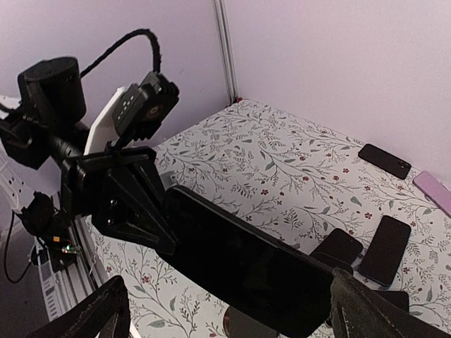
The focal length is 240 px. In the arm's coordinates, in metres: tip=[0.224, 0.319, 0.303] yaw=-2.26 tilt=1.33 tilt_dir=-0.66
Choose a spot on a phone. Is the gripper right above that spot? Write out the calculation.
Phone: at (381, 262)
Going straight down, the gripper lands: below the image
Offset right in the image ≈ 0.233 m
Offset up in the image ≈ 0.117 m
Image right, in the arm's axes = (cos(yaw), sin(yaw)) = (cos(-2.26), sin(-2.26)) = (-0.636, -0.772)
Image up, in the arm's axes = (-sin(yaw), cos(yaw)) = (0.772, -0.636)
Move = offset right × image right + offset up × image up = 0.233 × (-0.636, -0.772) + 0.117 × (0.772, -0.636) = (-0.058, -0.254) m
Target = tip + move = (0.224, 0.319) + (-0.058, -0.254) = (0.166, 0.065) m
Length of the move = √((-0.058)² + (-0.254)²) = 0.261 m
Lined up (within 0.02 m)? 0.261 ≥ 0.02, so no
